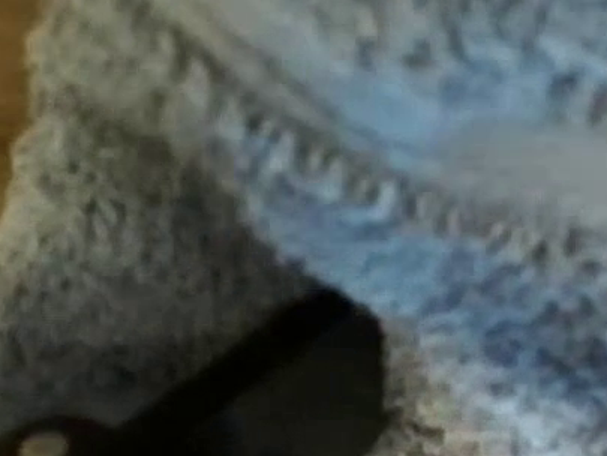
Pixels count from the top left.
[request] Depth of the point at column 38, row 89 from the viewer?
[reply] 12.1cm.
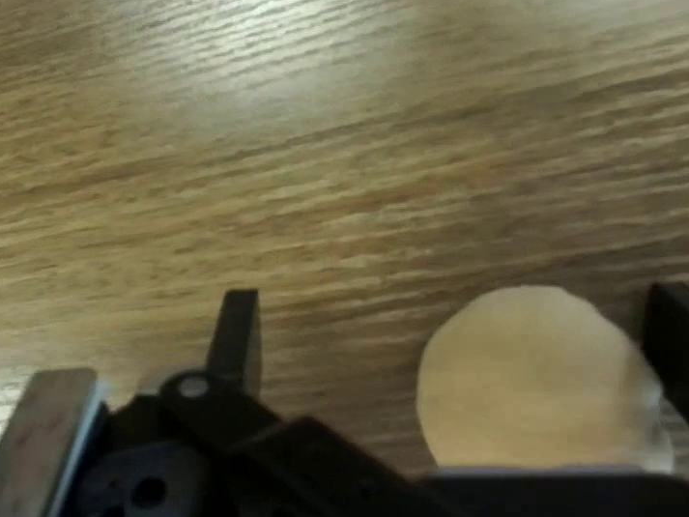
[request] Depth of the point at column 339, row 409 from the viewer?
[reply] 18.6cm.
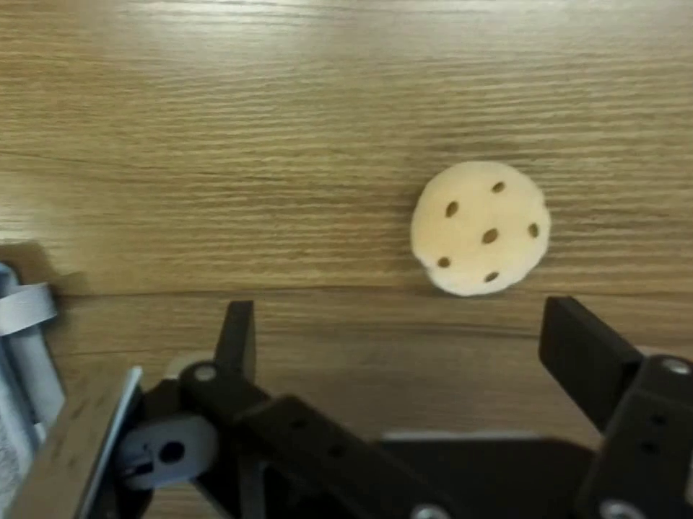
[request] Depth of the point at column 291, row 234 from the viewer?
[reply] 24.4cm.
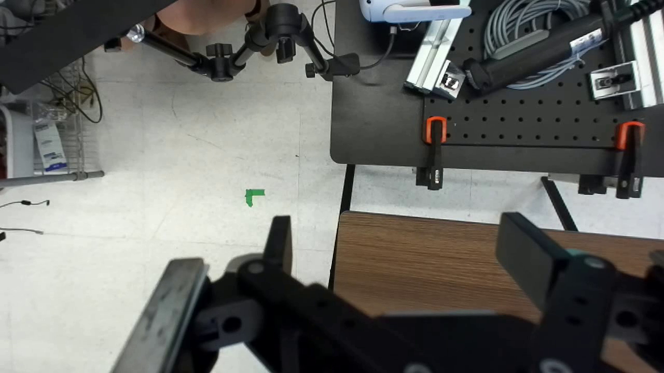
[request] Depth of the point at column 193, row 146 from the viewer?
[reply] 153.5cm.
